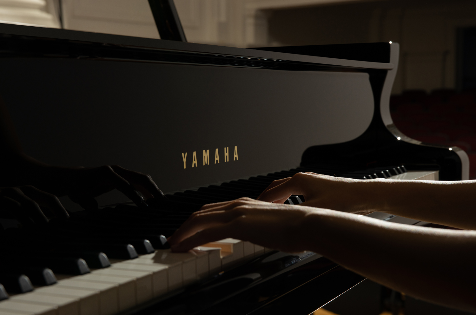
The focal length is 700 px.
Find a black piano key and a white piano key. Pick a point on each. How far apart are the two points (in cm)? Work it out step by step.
Black piano key: pixel (84, 254), depth ≈ 66.3 cm
White piano key: pixel (175, 265), depth ≈ 65.8 cm
Offset in the image plane ≈ 8.7 cm
Depth offset = 66.3 - 65.8 = 0.5 cm
Total distance = sqrt(offset in the image plane^2 + depth offset^2) = sqrt(8.7^2 + 0.5^2) = 8.7 cm
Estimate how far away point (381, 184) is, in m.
0.878
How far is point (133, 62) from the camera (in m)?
0.826
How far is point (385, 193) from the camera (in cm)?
87.4
